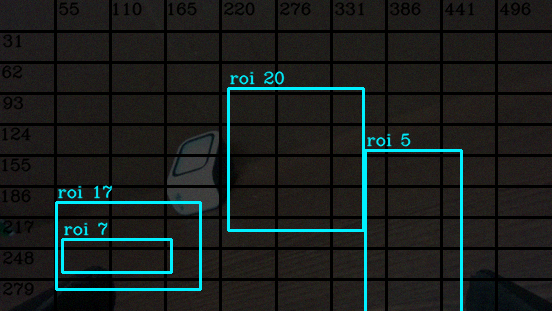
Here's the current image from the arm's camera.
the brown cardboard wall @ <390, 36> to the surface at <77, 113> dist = 62.0 cm.
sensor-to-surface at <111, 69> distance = 67.4 cm.
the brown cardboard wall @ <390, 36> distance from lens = 53.7 cm.
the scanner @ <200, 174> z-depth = 56.7 cm.
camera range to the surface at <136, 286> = 47.8 cm.
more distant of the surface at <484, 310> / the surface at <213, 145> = The surface at <213, 145>.
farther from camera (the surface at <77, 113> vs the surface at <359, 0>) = The surface at <77, 113>.
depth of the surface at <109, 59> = 66.4 cm.
